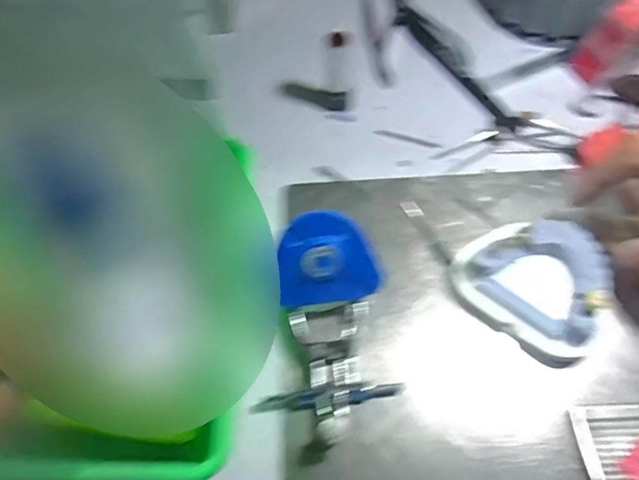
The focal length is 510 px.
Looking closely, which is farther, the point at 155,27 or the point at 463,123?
the point at 463,123

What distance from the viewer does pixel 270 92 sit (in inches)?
15.18

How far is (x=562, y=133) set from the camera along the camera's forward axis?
0.345 meters

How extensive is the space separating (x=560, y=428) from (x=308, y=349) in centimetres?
13.5

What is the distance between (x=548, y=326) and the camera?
0.272 m

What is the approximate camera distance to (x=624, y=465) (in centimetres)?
24.3

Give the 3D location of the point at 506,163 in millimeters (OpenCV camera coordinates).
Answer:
(125, -51, 342)

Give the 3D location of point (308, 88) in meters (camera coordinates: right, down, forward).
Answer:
(-0.008, -0.112, 0.380)

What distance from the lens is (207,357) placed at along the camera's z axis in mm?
253

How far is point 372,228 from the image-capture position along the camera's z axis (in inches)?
12.65

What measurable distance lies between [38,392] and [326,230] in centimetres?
15.0

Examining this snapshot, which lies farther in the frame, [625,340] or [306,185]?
[306,185]

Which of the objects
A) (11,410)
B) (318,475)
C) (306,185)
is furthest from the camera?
(306,185)

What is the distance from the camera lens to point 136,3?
0.725 feet

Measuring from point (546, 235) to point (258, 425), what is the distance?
18.9 centimetres

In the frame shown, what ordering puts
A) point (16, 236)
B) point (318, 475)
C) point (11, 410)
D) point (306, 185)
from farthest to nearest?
point (306, 185), point (318, 475), point (16, 236), point (11, 410)

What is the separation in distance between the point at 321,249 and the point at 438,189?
10.8cm

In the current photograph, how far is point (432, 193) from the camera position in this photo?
0.332m

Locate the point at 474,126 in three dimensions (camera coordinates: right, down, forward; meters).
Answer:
(0.108, -0.079, 0.356)

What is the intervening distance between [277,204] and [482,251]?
13.3cm

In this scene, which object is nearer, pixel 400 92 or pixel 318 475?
pixel 318 475

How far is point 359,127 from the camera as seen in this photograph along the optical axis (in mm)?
359
